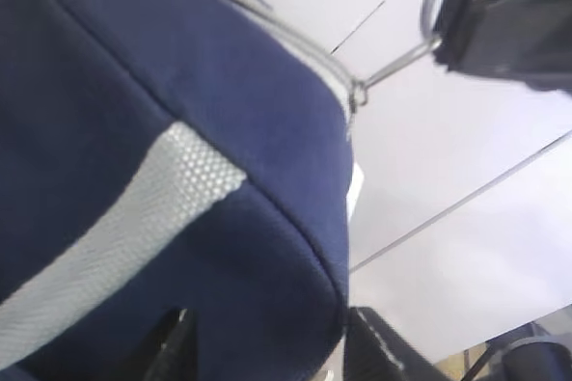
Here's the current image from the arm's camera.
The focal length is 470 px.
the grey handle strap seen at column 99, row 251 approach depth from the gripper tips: 8 millimetres.
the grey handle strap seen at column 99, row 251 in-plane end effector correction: Left 44 millimetres, up 21 millimetres.
